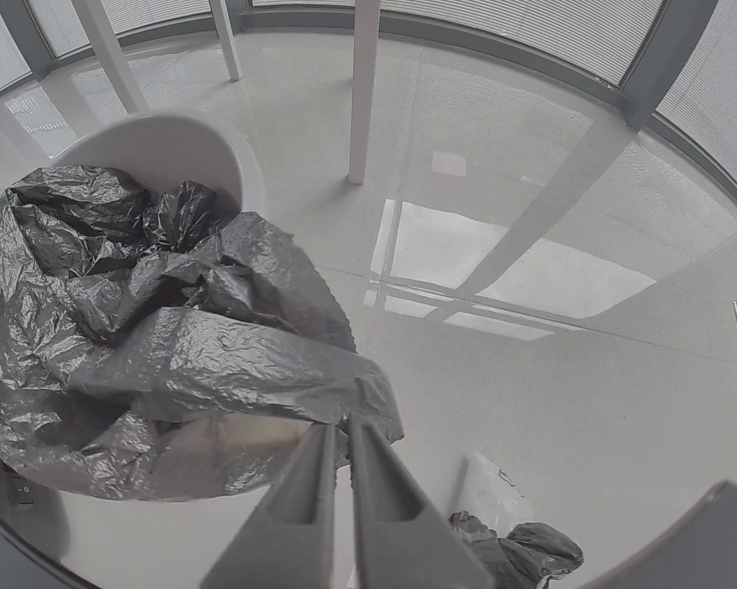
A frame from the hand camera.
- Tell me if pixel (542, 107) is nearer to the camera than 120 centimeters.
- Yep
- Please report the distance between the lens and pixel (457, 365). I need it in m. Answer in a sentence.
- Seen from the camera, pixel (457, 365) lies at a depth of 0.333 meters.
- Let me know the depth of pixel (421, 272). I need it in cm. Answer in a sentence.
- Measured from the camera, pixel (421, 272) is 37.6 centimeters away.
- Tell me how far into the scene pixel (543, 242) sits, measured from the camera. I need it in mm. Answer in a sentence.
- The distance between the lens and pixel (543, 242) is 417 millimeters.
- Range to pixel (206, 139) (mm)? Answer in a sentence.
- The distance from the camera to pixel (206, 139) is 134 millimeters.
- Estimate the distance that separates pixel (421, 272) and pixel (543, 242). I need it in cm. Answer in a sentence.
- The real-world distance between pixel (421, 272) and pixel (543, 242) is approximately 22.8 centimeters.
